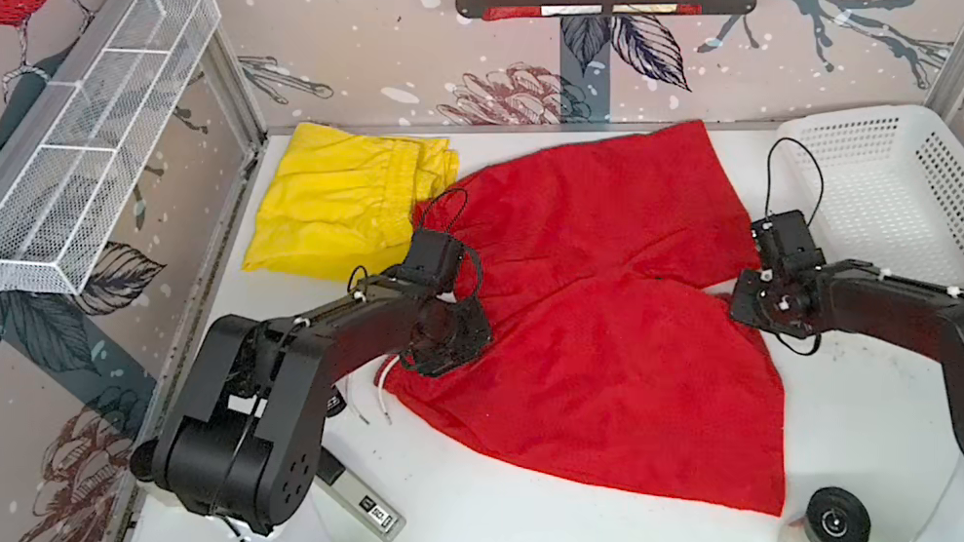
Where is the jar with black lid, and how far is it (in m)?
(832, 523), 0.713 m
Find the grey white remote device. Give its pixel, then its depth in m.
(352, 494), 0.805 m
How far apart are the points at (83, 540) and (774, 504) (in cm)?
80.8
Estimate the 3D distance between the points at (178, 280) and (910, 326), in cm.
100.2
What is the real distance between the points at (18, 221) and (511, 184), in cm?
63.8
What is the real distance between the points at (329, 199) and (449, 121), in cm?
27.3
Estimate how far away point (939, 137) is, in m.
1.102
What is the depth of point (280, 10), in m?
1.117
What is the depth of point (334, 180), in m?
1.153
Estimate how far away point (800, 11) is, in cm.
114.2
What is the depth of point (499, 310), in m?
0.989
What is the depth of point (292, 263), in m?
1.023
